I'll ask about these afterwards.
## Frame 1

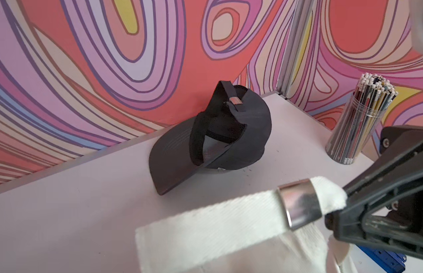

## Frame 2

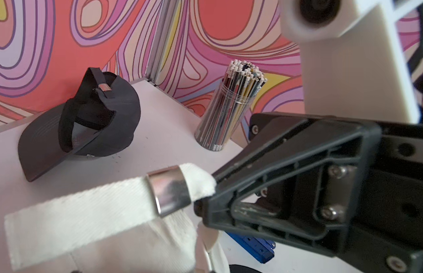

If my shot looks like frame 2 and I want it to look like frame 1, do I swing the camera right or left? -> Left.
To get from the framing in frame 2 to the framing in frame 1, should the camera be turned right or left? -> Left.
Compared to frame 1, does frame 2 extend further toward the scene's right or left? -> Right.
